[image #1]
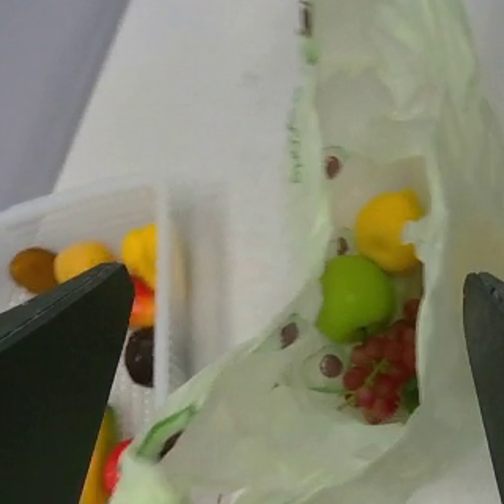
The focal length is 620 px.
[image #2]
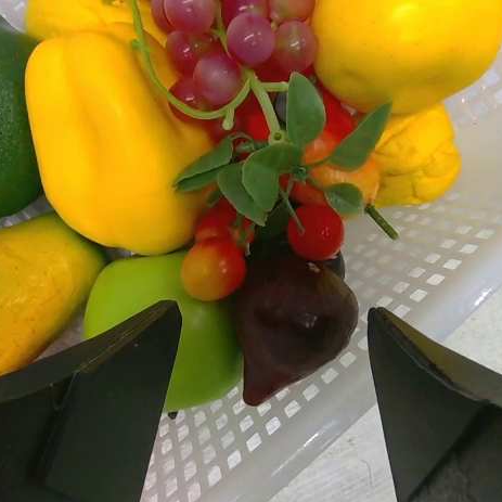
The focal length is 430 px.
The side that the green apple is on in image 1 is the right.
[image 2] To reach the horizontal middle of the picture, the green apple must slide right.
